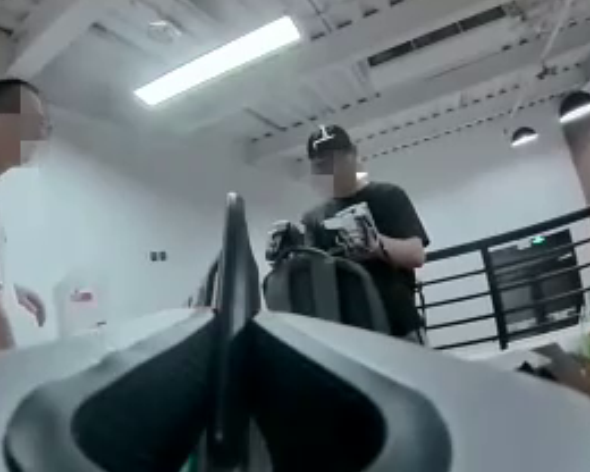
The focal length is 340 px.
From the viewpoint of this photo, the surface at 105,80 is 243.5 cm away.
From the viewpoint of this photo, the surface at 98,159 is 249.7 cm away.
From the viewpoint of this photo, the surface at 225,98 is 298.7 cm away.
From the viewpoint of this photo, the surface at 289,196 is 557.0 cm away.
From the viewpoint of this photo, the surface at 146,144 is 299.6 cm away.
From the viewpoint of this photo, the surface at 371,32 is 242.8 cm away.
